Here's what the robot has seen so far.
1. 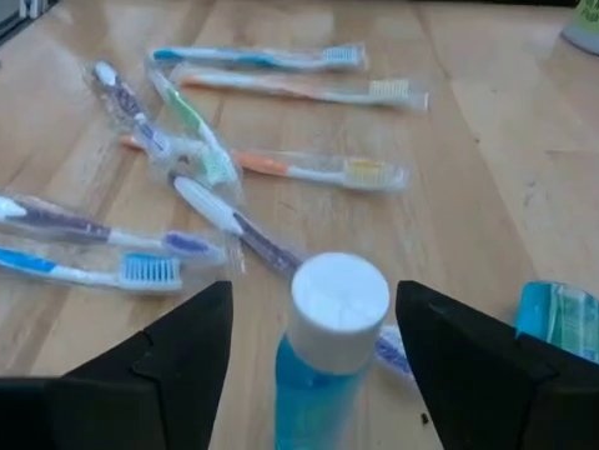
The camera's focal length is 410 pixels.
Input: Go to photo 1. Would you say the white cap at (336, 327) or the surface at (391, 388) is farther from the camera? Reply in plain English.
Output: I'd go with the surface at (391, 388).
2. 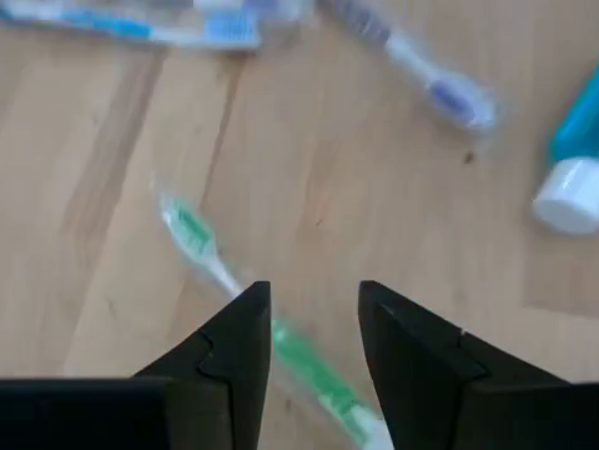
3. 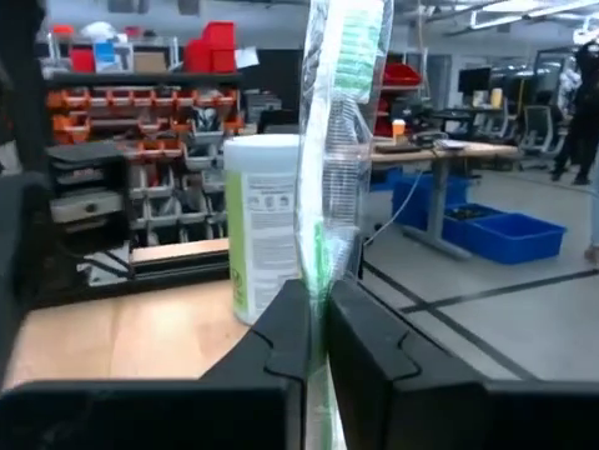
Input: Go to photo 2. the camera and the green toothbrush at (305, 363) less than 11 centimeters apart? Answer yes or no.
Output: No
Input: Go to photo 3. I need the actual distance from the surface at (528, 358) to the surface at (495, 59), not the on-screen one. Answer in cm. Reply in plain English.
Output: Looks like 506.5 centimeters.
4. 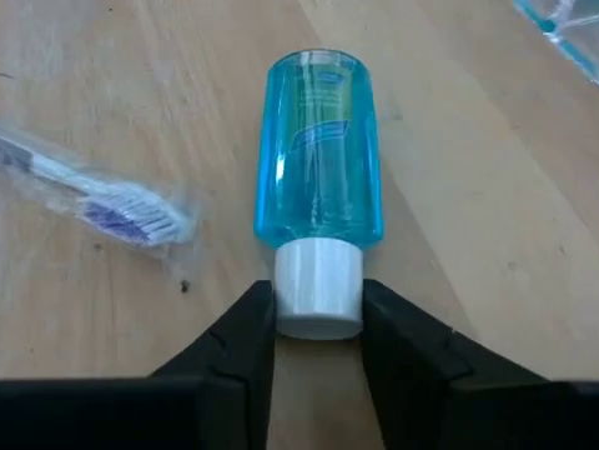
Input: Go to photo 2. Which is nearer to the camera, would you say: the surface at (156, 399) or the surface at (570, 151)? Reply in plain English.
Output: It's the surface at (156, 399).
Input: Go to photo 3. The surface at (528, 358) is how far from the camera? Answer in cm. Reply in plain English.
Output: 181.2 centimeters, roughly.
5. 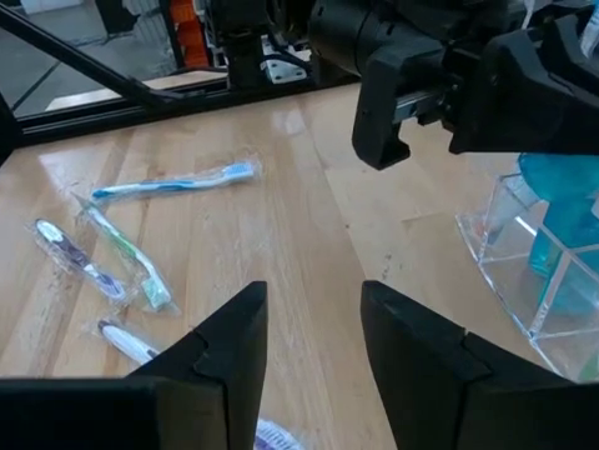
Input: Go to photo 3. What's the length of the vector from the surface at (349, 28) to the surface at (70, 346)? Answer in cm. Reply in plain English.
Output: Straight line: 45.1 centimeters.
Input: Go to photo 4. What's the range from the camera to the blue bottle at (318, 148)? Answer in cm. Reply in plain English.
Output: About 11.0 centimeters from the camera.
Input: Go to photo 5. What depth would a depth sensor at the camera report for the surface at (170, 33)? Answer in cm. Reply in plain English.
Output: It's roughly 229.5 centimeters from the lens.
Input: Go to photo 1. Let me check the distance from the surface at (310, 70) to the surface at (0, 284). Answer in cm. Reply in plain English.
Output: The distance is about 28.6 centimeters.
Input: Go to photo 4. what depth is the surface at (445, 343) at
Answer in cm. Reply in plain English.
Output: That's 7.1 centimeters.
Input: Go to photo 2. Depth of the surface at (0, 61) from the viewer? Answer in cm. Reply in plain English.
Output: The depth is 23.7 centimeters.
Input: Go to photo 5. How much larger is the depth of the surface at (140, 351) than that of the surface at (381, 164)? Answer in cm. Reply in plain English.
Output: The surface at (140, 351) is farther by 7.8 centimeters.
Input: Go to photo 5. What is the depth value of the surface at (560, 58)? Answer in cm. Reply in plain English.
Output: Depth: 20.8 centimeters.
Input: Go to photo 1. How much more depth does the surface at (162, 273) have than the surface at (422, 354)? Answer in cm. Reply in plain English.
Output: 9.2 centimeters more distance.
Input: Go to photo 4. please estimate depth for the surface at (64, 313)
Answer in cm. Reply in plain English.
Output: I'd estimate 11.2 centimeters.
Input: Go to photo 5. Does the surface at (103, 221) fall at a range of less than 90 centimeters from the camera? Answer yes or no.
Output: Yes
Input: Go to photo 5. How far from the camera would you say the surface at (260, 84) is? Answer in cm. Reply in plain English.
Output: It's about 57.8 centimeters away.
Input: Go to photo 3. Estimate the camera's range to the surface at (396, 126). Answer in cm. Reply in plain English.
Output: 292.6 centimeters or so.
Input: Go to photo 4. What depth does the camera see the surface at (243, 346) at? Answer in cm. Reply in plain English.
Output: That's 6.7 centimeters.
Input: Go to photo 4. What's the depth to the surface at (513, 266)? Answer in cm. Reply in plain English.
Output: I'd say 11.8 centimeters.
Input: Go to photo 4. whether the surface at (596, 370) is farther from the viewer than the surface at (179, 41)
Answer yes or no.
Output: No
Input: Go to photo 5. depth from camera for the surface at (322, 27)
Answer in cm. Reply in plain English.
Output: Maybe 26.3 centimeters.
